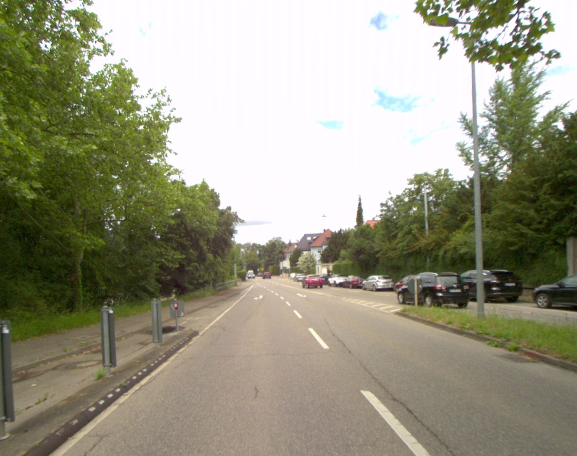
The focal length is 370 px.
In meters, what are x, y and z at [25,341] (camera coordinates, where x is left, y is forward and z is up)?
(7.31, 9.36, -3.13)

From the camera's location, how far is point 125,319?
15275 millimetres

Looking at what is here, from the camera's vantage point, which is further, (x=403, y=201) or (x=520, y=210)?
(x=403, y=201)

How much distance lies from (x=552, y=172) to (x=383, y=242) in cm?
1759

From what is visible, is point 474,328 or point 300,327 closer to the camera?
point 474,328

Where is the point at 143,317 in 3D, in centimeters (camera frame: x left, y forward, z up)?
(671, 1610, -412)

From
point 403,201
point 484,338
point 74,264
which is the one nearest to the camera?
point 484,338

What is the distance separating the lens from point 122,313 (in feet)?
50.7

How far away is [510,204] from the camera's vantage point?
20832 millimetres

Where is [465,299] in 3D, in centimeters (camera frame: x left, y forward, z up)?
(-686, 1468, -286)

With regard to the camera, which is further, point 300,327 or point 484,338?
point 300,327

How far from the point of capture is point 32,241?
19.2 metres

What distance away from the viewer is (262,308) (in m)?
19.6

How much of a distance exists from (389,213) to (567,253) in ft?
59.7

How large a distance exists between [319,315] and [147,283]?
11.4m

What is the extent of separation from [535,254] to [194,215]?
19.5 metres

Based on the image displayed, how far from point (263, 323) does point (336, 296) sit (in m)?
13.6

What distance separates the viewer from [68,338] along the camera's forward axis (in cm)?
1046

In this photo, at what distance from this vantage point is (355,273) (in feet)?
156

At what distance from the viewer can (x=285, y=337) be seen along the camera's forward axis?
9.82 meters

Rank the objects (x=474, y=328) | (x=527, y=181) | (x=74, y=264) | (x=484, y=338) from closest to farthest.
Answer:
(x=484, y=338), (x=474, y=328), (x=74, y=264), (x=527, y=181)

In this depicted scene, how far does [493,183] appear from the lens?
85.7ft

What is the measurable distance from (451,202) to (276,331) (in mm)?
19967
